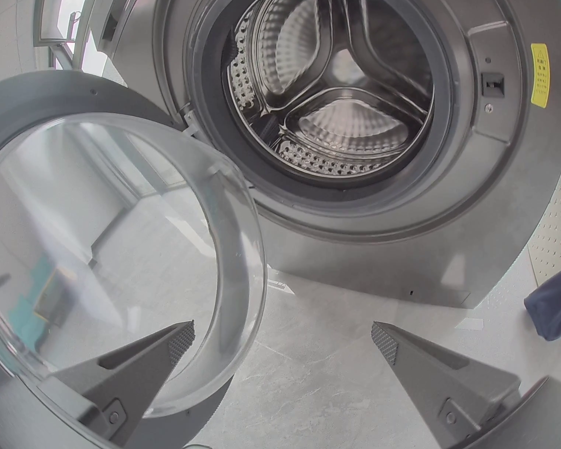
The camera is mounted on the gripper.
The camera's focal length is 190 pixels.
The spot at (293, 303) is how far from the camera, in meters?
0.551 m.
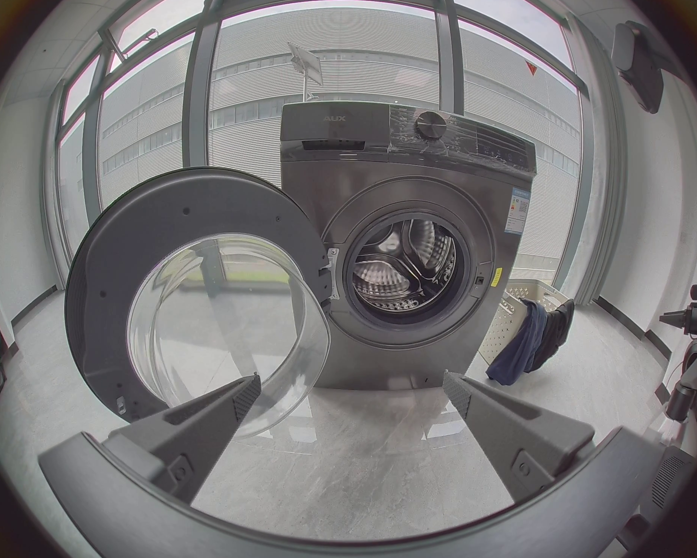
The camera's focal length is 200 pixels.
The spot at (480, 152) is how far from the camera, in meters?
0.313 m.
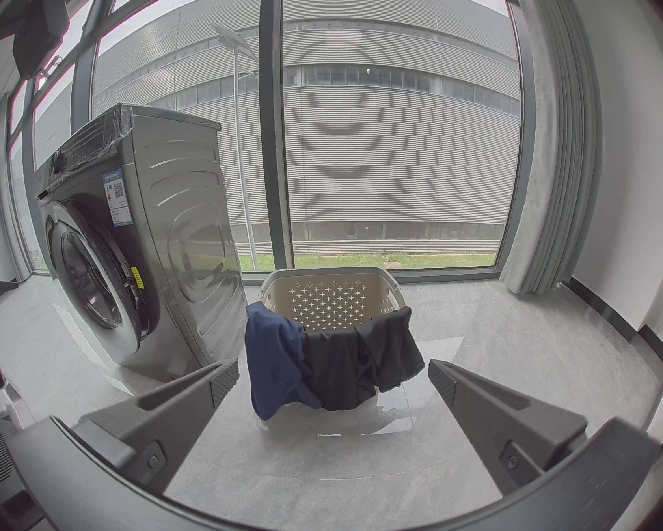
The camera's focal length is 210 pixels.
The spot at (316, 257) is how far from the camera, in meters?
1.222 m.
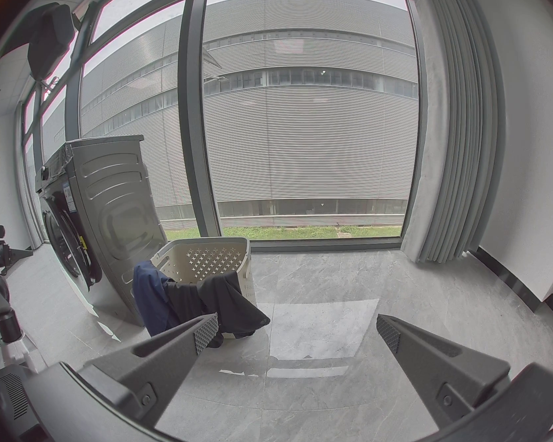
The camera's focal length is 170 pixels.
The spot at (189, 130) is how far from the camera, in meters?
0.871 m.
